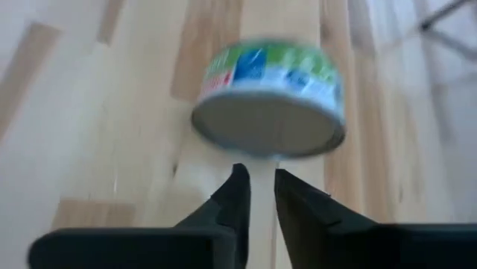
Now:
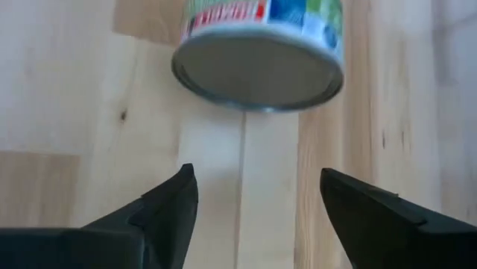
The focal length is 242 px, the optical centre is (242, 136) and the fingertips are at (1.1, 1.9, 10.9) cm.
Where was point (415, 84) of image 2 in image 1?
[422, 139]
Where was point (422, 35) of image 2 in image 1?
[421, 93]
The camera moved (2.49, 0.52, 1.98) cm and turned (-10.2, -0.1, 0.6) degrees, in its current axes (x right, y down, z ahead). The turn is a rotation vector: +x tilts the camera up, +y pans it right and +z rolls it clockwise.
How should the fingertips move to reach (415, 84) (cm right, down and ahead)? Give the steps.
Same point in image 1: (422, 139)
Lens distortion: small
With the camera's turn undone = (422, 139) rotated by (10.2, 0.1, -0.6) degrees = (425, 94)
Shift in x = 425 - 415 = 10 px
Pixels from centre = 425 - 242 = 183 px
Depth = (focal length * move right - pixels from centre * move ahead) / shift = (242 * 2.49 - 183 * 1.98) / 10 = (602.58 - 362.34) / 10 = 240.24 / 10 = 24.0 cm
Right of the camera ≈ 17.4 cm
Down from the camera ≈ -5.2 cm
Offset = (right, down, depth) - fingertips = (17.4, -5.2, 24.0) - (1.1, 1.9, 10.9) = (16.3, -7.1, 13.1) cm
Is that point where the fingertips would close? no
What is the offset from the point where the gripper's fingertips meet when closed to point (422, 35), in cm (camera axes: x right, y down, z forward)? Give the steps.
Same point in image 1: (421, 93)
Lens distortion: small
With the camera's turn undone = (421, 93) rotated by (10.2, 0.1, -0.6) degrees = (430, 44)
Shift in y = 44 - 35 = 9 px, too small to triangulate
Estimated depth ≈ 25.8 cm
Right of the camera ≈ 19.4 cm
Down from the camera ≈ -11.0 cm
Offset = (right, down, depth) - fingertips = (19.4, -11.0, 25.8) - (1.1, 1.9, 10.9) = (18.3, -12.9, 14.9) cm
Is that point where the fingertips would close? no
